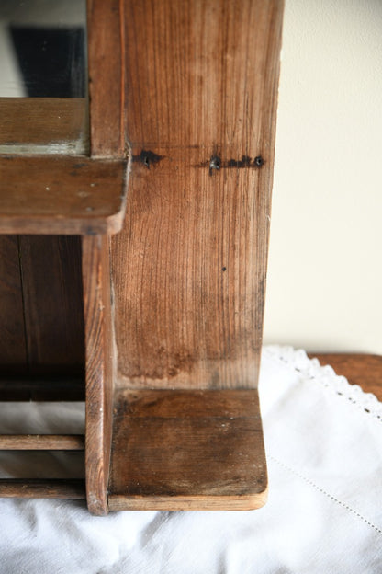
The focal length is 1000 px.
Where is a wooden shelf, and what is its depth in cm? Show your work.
Position in the image: (187, 451)
Endpoints: (112, 451), (263, 451)
Size in pixels = 263 - 112 = 151 px
Actual size ~ 11.9 cm
Distance from the camera = focal length * actual size / size in pixels = 1000 * 11.9 / 151 = 78.8 cm
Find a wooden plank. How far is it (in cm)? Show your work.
Position in the image: (96, 368)
Endpoints: (99, 235), (99, 514)
Size in pixels = 514 - 235 = 279 px
Actual size ~ 20.4 cm
Distance from the camera = focal length * actual size / size in pixels = 1000 * 20.4 / 279 = 73.1 cm
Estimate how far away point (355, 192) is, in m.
0.91
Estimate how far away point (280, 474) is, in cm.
81.3
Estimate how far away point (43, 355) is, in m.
0.88
